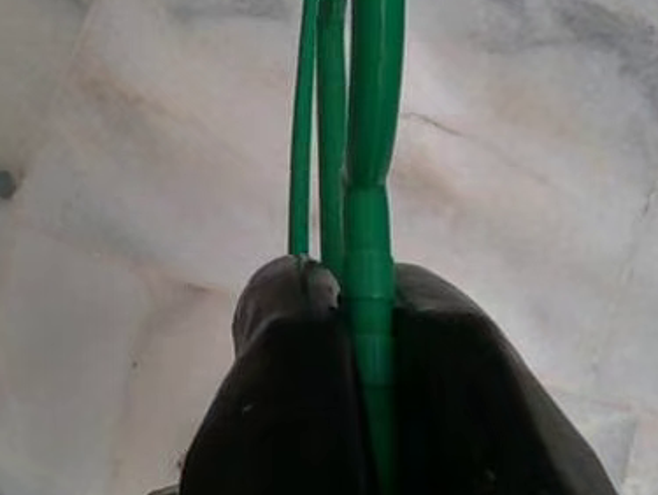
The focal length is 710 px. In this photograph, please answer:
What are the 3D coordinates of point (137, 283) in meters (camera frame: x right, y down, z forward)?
(-0.172, 0.033, 0.622)

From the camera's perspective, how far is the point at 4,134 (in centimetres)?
63.1

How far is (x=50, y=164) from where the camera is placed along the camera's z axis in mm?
630

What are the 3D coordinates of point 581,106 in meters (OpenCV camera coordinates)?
(0.225, -0.127, 0.670)

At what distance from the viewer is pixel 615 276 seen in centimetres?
65.4

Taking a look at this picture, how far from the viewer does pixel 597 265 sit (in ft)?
2.147

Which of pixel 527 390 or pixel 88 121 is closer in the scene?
pixel 527 390

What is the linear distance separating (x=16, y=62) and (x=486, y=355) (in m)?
0.676

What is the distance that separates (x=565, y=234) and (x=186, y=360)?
1.156 feet

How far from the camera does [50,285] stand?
2.022 feet

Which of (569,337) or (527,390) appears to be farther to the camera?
(569,337)

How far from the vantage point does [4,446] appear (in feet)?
1.957

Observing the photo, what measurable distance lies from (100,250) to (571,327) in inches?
16.55

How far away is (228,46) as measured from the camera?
2.145 feet

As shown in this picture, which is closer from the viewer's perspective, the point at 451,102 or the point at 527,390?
the point at 527,390

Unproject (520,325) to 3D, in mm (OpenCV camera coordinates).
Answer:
(164, 68, 642)

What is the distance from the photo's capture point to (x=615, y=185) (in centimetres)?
66.4

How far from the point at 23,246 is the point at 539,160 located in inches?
18.58

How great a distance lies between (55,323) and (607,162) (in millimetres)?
515

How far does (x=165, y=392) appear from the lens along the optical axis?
61.1cm

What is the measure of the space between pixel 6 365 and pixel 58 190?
165mm
